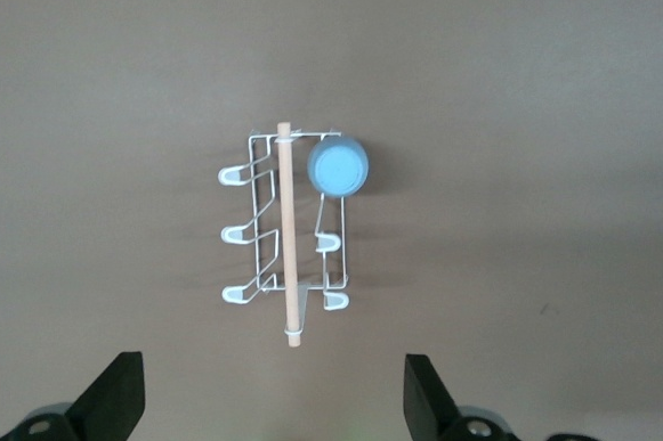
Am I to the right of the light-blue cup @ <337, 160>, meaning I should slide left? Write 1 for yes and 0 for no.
0

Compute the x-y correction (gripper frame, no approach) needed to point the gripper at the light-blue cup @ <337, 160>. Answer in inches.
1.9 to the right / 3.6 up

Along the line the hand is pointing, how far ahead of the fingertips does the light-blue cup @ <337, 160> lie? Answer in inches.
12.6

